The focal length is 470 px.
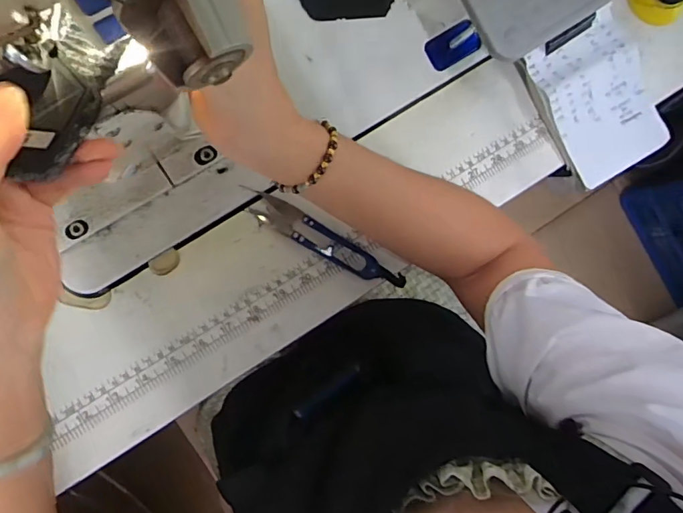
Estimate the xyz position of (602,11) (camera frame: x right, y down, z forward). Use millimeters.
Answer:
(253, -237, 458)

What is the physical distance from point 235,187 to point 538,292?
0.252 metres

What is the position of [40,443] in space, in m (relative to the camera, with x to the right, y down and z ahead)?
(-0.166, 0.103, 0.261)

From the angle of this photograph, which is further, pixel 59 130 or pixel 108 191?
pixel 108 191

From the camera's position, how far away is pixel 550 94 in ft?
1.421

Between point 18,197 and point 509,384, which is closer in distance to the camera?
point 18,197

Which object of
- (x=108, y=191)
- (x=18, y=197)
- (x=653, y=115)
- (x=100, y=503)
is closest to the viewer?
(x=18, y=197)

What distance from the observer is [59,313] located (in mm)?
377

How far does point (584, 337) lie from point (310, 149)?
18.8cm

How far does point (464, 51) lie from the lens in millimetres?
428

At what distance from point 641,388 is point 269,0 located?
0.382 metres

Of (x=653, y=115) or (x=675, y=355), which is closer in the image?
(x=675, y=355)

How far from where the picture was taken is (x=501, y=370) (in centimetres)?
31.3

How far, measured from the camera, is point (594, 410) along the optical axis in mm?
239

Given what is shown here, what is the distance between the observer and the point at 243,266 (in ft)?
1.314

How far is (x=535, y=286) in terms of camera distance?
313 mm

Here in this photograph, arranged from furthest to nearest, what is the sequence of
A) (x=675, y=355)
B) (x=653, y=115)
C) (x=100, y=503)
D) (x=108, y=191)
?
1. (x=100, y=503)
2. (x=653, y=115)
3. (x=108, y=191)
4. (x=675, y=355)

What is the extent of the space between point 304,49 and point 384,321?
32.4 cm

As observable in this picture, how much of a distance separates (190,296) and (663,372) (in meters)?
0.329

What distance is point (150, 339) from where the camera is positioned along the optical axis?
38.8cm

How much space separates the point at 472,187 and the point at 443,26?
148 millimetres

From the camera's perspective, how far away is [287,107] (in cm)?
24.7

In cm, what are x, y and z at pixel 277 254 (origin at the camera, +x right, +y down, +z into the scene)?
(-5.5, -0.1, 40.3)
